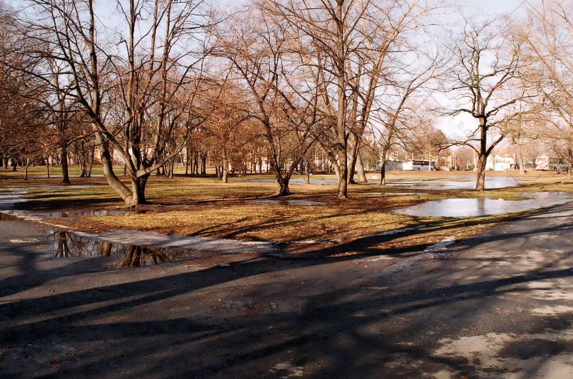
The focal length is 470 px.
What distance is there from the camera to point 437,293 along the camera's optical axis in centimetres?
660

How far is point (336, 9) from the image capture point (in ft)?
68.8

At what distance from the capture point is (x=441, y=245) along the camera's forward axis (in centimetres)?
1037

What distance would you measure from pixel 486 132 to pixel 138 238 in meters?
23.6

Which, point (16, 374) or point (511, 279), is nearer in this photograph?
point (16, 374)

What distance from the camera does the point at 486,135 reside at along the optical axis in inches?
1128

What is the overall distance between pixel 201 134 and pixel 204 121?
5.42m

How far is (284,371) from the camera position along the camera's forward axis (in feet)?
14.0

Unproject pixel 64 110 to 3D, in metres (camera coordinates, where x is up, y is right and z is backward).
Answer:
(2.81, -7.68, -17.30)

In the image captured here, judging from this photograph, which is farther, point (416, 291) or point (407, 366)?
point (416, 291)

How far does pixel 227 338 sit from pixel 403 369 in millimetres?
1902

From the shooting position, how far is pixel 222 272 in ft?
27.1

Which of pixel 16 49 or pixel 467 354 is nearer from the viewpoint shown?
pixel 467 354

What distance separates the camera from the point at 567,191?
96.7 ft

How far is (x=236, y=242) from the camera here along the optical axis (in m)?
11.3

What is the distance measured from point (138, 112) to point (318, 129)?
844 cm

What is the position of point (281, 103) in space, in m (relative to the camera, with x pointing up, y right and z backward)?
(4.24, -0.19, -23.08)

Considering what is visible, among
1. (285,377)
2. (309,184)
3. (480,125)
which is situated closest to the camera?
(285,377)

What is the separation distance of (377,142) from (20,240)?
1999 centimetres

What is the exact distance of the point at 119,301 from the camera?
21.9 ft

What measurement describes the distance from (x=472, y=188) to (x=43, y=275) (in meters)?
32.5

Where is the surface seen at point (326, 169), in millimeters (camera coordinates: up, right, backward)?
(3491, 6968, -77892)

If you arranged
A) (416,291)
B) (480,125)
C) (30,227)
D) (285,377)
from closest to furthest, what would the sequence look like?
(285,377)
(416,291)
(30,227)
(480,125)
